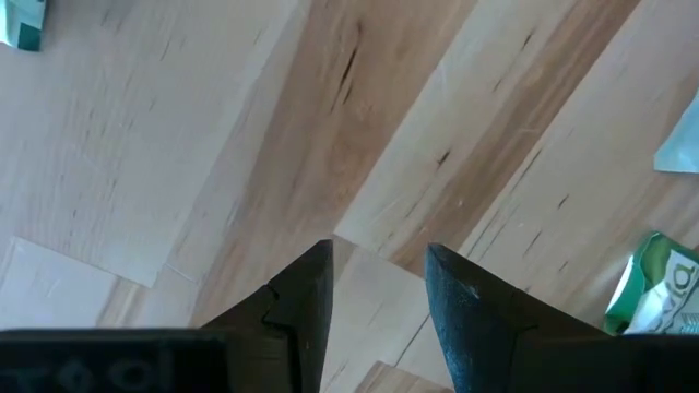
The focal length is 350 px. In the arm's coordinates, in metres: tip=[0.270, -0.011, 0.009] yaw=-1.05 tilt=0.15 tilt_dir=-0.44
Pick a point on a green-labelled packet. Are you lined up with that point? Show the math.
Green-labelled packet: at (653, 305)
Spot straight below the gripper: (375, 243)
Offset right in the image ≈ 0.107 m
Offset up in the image ≈ -0.028 m
Image right, in the arm's axes = (cos(yaw), sin(yaw)) = (cos(-1.05), sin(-1.05)) = (0.498, -0.867)
Image up, in the arm's axes = (-sin(yaw), cos(yaw)) = (0.867, 0.498)
Move = offset right · image right + offset up · image up = 0.107 · (0.498, -0.867) + (-0.028) · (0.867, 0.498) = (0.029, -0.107) m
Goal = tip + move = (0.270, -0.011) + (0.029, -0.107) = (0.299, -0.118) m
Length of the move = √(0.029² + (-0.107)²) = 0.111 m
Lined up (within 0.02 m)? 0.111 ≥ 0.02, so no
